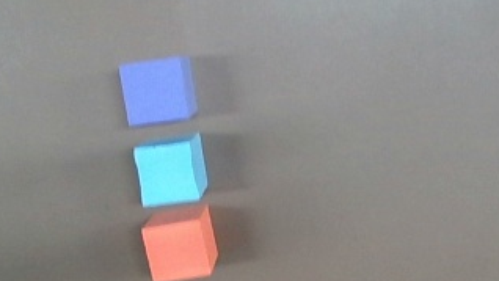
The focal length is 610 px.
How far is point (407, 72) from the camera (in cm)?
64.7
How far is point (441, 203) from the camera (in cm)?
68.1
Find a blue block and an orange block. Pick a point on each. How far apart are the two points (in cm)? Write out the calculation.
Blue block: pixel (159, 91), depth ≈ 59.3 cm
Orange block: pixel (181, 245), depth ≈ 63.3 cm
Gap across the image ≈ 15.6 cm
Depth gap = 63.3 - 59.3 = 4.0 cm
Straight-line distance = sqrt(gap across the image^2 + depth gap^2) = sqrt(15.6^2 + 4.0^2) = 16.1 cm
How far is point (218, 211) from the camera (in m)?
0.686
